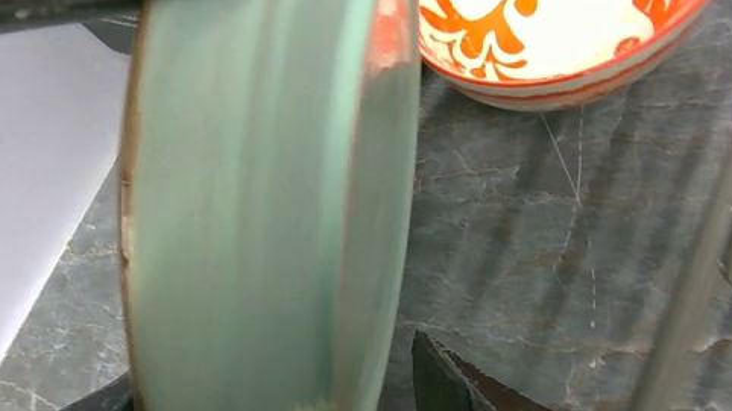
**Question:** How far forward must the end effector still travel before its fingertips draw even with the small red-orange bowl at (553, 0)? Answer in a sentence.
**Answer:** The approach-axis offset between the TCP and the small red-orange bowl at (553, 0) is 168 mm.

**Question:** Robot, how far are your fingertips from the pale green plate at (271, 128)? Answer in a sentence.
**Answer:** Measured at the fingertips, my distance to the pale green plate at (271, 128) is 82 mm.

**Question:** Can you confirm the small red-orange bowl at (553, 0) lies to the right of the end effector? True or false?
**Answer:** true

